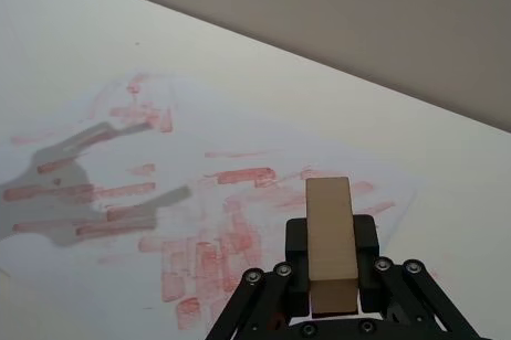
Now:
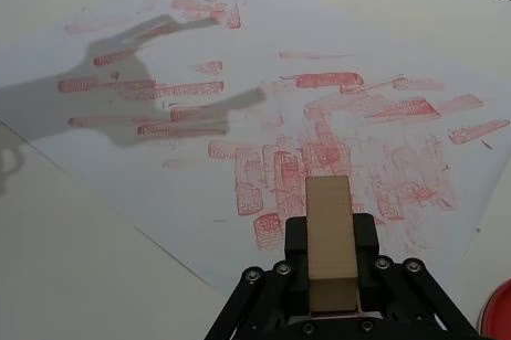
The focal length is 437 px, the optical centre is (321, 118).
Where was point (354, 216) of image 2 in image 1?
on the gripper
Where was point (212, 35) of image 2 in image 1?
[146, 140]
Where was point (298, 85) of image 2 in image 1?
[219, 182]
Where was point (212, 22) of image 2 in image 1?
[147, 127]
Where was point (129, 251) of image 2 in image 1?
out of view
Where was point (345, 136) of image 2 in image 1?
[257, 224]
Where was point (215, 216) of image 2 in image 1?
[143, 304]
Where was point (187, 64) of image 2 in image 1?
[123, 168]
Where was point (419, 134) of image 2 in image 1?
hidden
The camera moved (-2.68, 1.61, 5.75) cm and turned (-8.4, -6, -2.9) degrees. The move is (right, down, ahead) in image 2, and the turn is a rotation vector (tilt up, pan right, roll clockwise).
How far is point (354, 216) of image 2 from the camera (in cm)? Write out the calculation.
Same point in image 1: it moves with the camera, so can't triangulate
Depth by eye ≈ 16.0 cm
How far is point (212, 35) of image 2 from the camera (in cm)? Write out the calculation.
Same point in image 1: (146, 140)
Lens distortion: small
Corrected for the turn = (146, 140) rotated by (8.4, 6, 2.9) degrees = (197, 69)
Shift in y = 69 − 35 = 34 px
Pixels from centre = 69 − 118 = -49 px
Depth = (focal length × move down − pixels from centre × move ahead) / shift = (437 × 1.61 − (-49) × 5.75) / 34 = (703.57 − (-281.75)) / 34 = 985.32 / 34 = 29.0 cm
